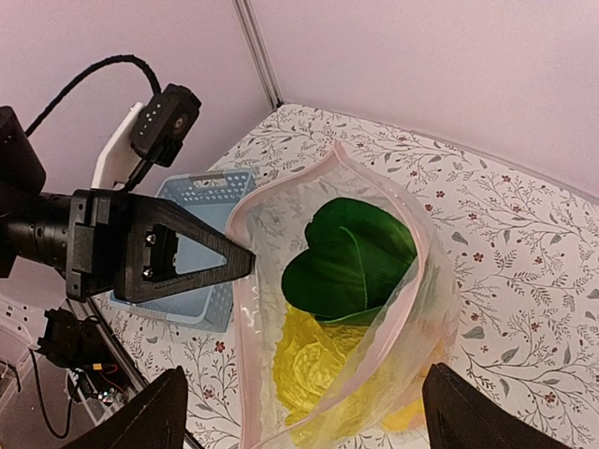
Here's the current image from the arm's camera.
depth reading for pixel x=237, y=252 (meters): 0.189
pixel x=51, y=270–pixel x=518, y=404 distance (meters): 0.890
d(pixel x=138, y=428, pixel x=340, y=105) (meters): 0.796
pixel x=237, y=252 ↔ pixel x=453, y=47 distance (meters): 0.537
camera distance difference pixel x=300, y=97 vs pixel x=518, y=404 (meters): 0.533
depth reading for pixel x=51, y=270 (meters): 0.559
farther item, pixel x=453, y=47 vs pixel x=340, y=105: pixel x=340, y=105
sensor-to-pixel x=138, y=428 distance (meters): 0.061
